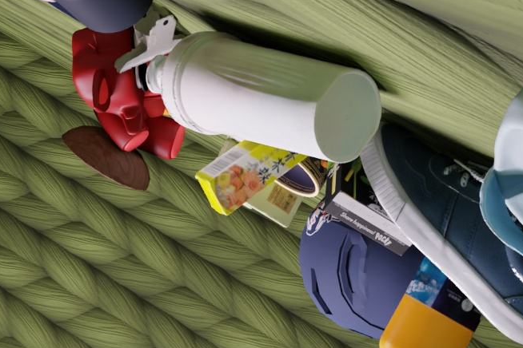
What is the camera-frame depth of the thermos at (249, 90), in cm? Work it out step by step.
Edges: (146, 68), (376, 128)
Physical span across the line of sight ~ 20.3 cm
Span in pixels = sqrt((376 - 146)**2 + (128 - 68)**2) = 238 px
Focal length ~ 730 px
Distance from the camera = focal length * physical span / span in pixels = 730 * 20.3 / 238 = 62.3 cm
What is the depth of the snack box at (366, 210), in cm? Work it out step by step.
Edges: (342, 163), (399, 255)
Physical span across the line of sight ~ 10.1 cm
Span in pixels = sqrt((399 - 342)**2 + (255 - 163)**2) = 108 px
Distance from the camera = focal length * physical span / span in pixels = 730 * 10.1 / 108 = 68.3 cm
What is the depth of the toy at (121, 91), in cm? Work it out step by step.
Edges: (88, 28), (152, 153)
Physical span across the line of sight ~ 15.8 cm
Span in pixels = sqrt((152 - 88)**2 + (153 - 28)**2) = 140 px
Distance from the camera = focal length * physical span / span in pixels = 730 * 15.8 / 140 = 82.4 cm
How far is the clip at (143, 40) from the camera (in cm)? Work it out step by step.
Edges: (114, 65), (180, 37)
Physical span across the line of sight ~ 7.3 cm
Span in pixels = sqrt((180 - 114)**2 + (65 - 37)**2) = 72 px
Distance from the camera = focal length * physical span / span in pixels = 730 * 7.3 / 72 = 74.0 cm
